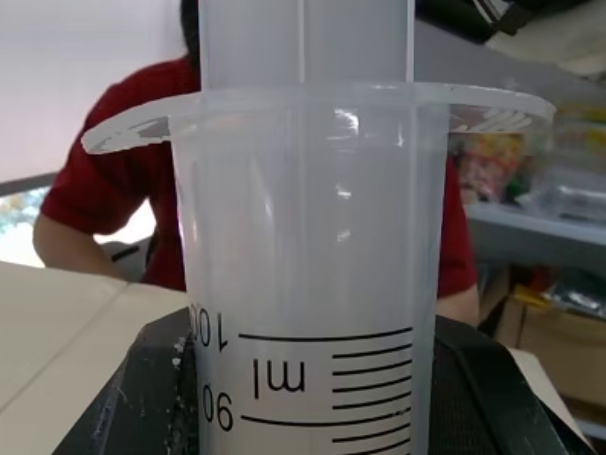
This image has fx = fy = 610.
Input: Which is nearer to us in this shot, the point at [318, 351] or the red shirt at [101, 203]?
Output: The point at [318, 351].
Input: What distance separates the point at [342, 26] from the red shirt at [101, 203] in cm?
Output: 78.3 cm.
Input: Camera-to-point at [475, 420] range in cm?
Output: 6.9 cm.
